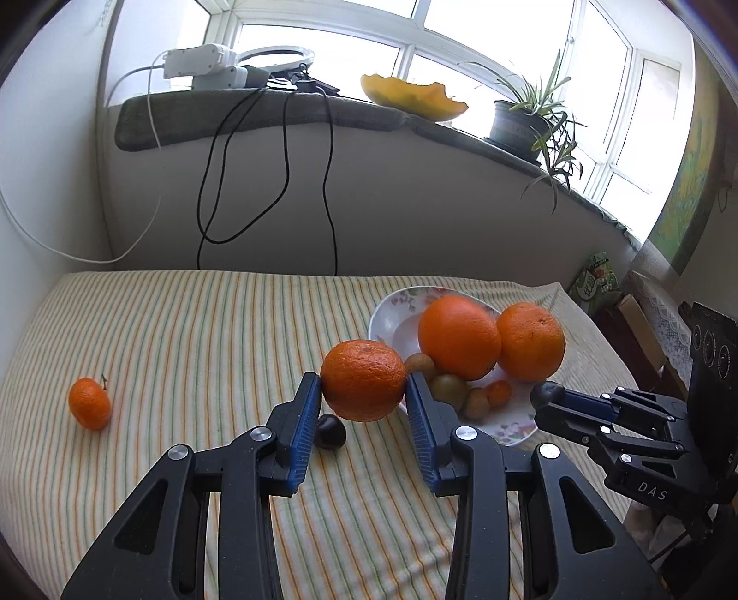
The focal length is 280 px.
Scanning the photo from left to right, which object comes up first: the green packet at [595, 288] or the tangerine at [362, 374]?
the tangerine

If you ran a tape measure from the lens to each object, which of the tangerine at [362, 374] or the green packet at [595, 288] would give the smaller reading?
the tangerine

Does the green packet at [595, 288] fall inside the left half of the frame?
no

